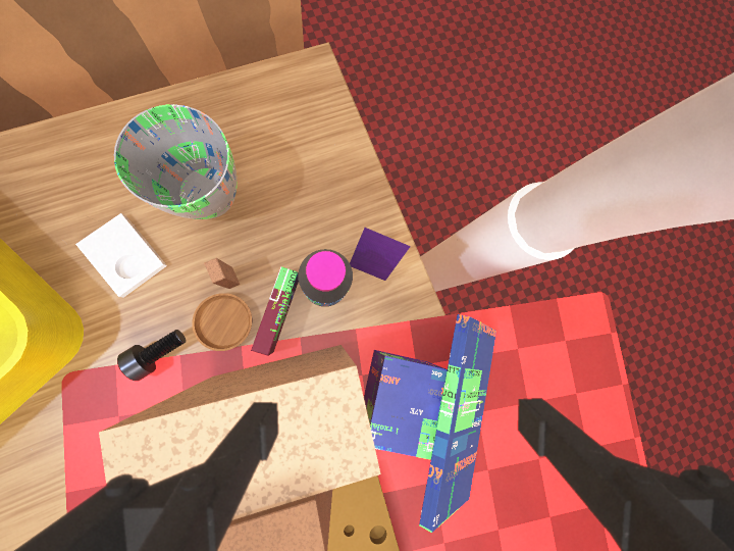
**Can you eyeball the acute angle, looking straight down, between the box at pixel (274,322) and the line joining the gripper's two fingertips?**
72°

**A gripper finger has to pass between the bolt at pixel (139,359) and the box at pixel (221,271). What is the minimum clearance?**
2.3 inches

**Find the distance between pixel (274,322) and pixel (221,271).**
2.6 inches

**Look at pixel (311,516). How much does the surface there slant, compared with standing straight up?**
78°

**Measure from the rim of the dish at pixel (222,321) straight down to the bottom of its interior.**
0.3 inches

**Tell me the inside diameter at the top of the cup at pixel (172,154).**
3.4 inches

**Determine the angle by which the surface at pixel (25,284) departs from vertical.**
0°

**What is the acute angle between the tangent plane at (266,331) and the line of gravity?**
90°

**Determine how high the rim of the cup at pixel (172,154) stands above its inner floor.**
3.3 inches

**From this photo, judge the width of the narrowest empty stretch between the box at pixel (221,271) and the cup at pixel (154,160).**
1.6 inches

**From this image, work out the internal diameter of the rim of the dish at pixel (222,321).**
2.1 inches

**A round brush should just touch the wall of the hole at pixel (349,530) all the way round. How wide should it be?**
0.4 inches

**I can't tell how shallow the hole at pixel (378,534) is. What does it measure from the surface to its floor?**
0.3 inches

